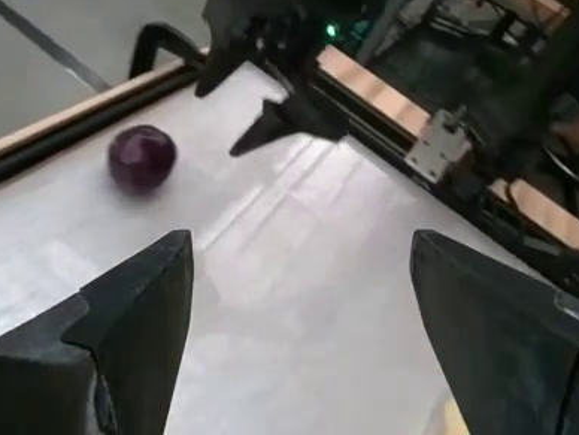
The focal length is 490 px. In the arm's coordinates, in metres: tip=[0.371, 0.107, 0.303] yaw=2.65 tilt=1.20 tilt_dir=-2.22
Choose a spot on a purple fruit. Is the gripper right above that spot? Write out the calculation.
Purple fruit: at (142, 151)
Where the gripper would land: below the picture
Gap right in the picture ≈ -0.036 m
Gap up in the picture ≈ 0.283 m
Picture right, in the arm's axes = (cos(yaw), sin(yaw)) = (cos(2.65), sin(2.65)) = (-0.882, 0.472)
Picture up, in the arm's axes = (-sin(yaw), cos(yaw)) = (-0.472, -0.882)
Move = gap right × picture right + gap up × picture up = -0.036 × (-0.882, 0.472) + 0.283 × (-0.472, -0.882) = (-0.102, -0.267) m
Goal = tip + move = (0.371, 0.107) + (-0.102, -0.267) = (0.269, -0.160) m
Length of the move = √((-0.102)² + (-0.267)²) = 0.286 m
Lined up (within 0.02 m)? 0.286 ≥ 0.02, so no
